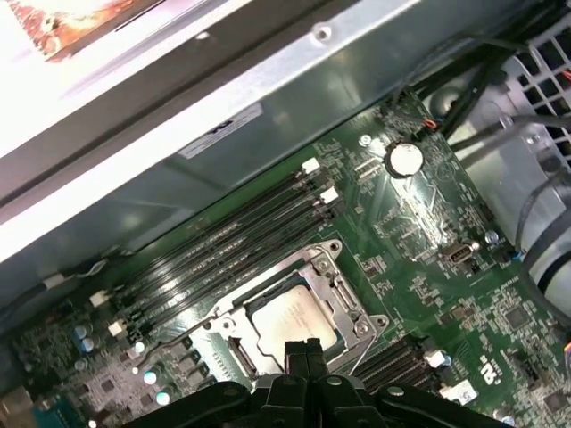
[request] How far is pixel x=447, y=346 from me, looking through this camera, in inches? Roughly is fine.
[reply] 9
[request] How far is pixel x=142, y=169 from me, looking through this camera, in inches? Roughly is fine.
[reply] 3
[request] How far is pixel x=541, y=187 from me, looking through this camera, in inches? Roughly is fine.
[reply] 9
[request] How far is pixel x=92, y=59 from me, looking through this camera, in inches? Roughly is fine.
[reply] 10
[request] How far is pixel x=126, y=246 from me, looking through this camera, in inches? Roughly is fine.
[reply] 8
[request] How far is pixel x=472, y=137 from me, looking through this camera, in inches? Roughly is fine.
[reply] 9
